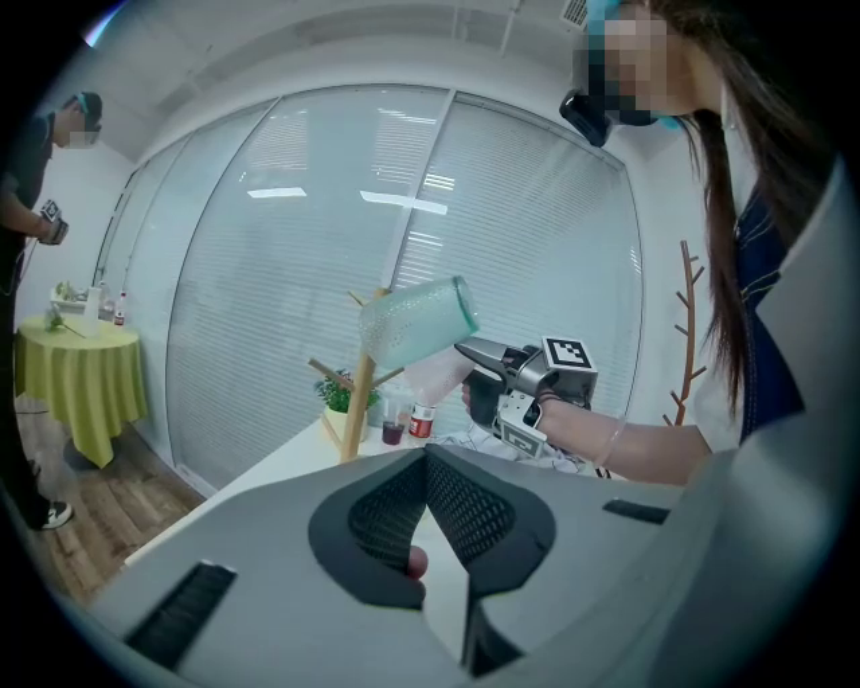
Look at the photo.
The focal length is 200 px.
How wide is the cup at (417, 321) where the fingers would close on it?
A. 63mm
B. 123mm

A. 63mm

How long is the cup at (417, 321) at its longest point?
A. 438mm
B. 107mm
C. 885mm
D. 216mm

B. 107mm

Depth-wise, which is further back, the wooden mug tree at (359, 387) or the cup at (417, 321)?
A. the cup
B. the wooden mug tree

B. the wooden mug tree

